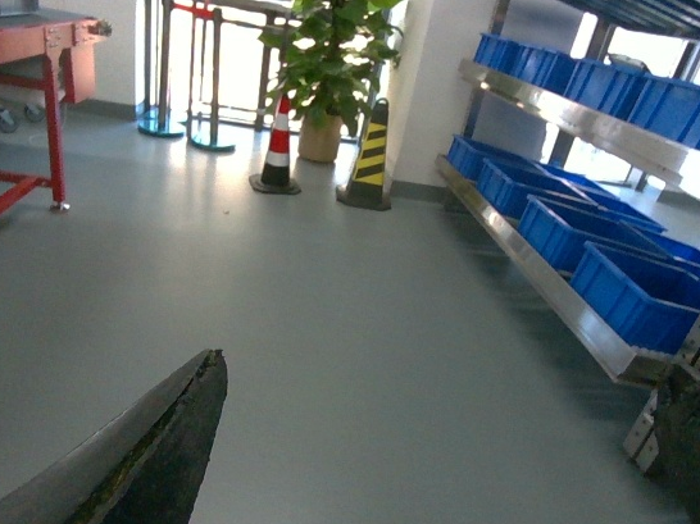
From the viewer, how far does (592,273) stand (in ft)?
5.586

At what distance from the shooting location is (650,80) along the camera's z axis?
148.5 centimetres

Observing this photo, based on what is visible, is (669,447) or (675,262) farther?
(675,262)

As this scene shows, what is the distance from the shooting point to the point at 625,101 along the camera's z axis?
1.617m

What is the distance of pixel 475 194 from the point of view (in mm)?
2587

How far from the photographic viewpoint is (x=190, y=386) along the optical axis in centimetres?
8.6

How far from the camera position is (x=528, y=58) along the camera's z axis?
2.237 m

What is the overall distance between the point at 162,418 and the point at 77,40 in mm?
2707

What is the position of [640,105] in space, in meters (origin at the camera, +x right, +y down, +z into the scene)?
(0.885, -0.478, 1.531)

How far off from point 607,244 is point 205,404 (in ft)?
6.747

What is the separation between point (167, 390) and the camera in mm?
86

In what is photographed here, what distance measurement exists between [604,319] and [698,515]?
1695 millimetres

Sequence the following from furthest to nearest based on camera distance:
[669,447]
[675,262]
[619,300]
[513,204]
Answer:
[513,204] > [675,262] > [619,300] > [669,447]

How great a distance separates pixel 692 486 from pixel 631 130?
1.725 metres

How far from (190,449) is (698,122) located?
63.79 inches

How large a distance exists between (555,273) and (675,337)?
0.448m

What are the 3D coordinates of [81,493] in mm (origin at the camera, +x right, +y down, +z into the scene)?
(-33, 29, 64)

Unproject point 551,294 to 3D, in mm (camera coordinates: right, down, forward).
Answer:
(727, 115, 1831)

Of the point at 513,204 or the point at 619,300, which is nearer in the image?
the point at 619,300

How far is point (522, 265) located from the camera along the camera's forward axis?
2060mm

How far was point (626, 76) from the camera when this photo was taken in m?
1.618

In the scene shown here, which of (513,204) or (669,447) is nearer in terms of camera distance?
(669,447)

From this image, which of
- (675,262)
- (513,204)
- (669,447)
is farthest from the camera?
(513,204)
